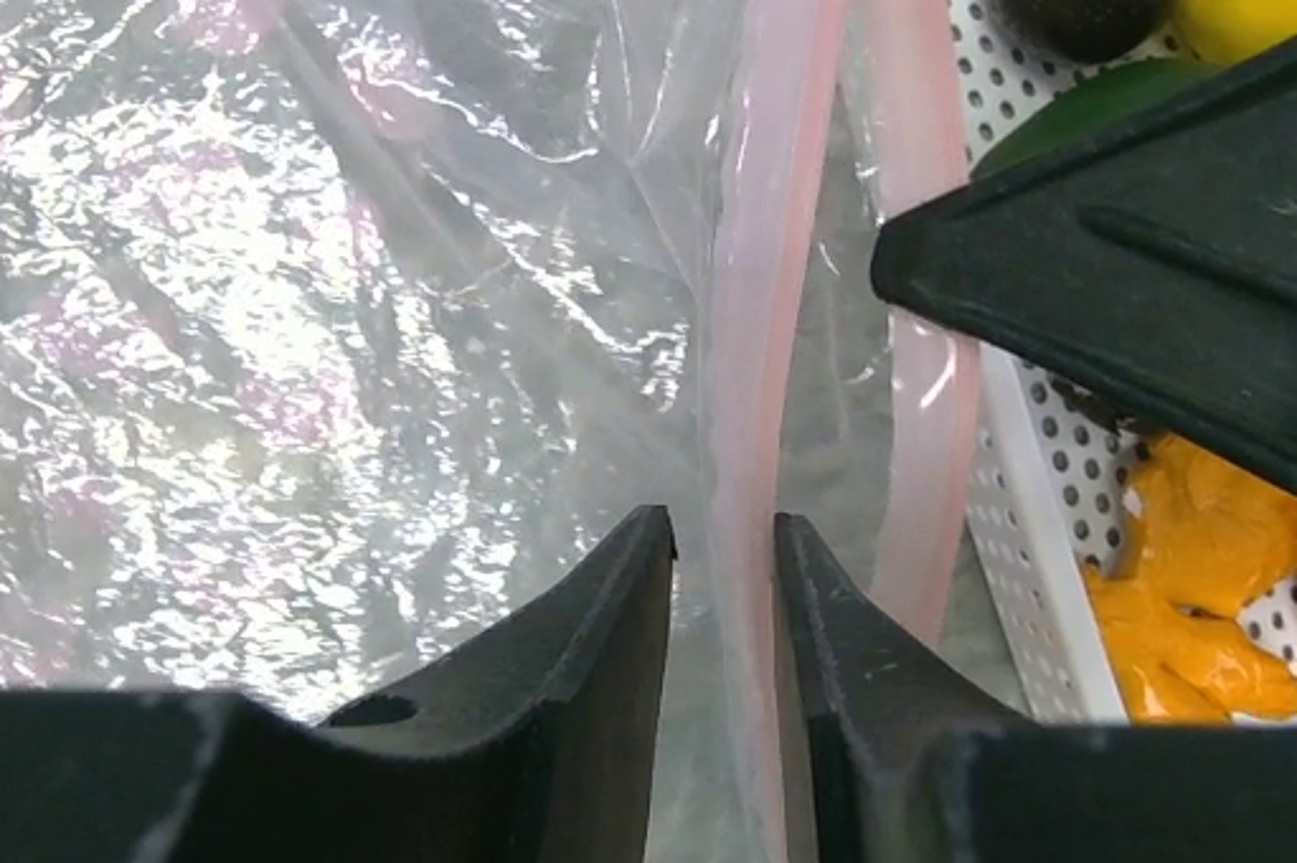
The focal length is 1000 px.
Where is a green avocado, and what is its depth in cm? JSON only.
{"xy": [1115, 92], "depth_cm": 29.7}
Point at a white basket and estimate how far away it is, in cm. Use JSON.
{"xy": [1044, 511], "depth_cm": 23.7}
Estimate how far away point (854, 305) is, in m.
0.322
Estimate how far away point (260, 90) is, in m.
0.283
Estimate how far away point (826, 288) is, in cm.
32.0
